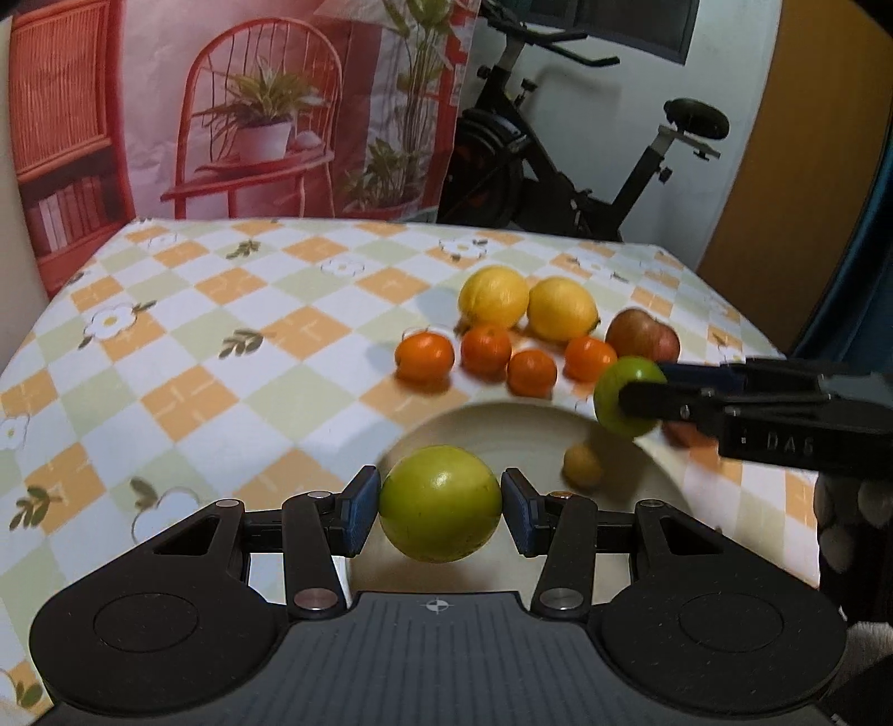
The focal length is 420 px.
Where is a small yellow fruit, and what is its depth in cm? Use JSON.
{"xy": [581, 466], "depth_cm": 23.5}
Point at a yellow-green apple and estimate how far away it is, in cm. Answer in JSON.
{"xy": [441, 510], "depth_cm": 13.1}
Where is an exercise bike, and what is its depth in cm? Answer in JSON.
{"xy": [545, 200], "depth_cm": 127.9}
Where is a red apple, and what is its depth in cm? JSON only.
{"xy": [642, 338], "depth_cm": 30.2}
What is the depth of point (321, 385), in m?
0.283
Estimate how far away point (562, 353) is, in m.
0.356
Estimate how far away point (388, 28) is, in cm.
78.3
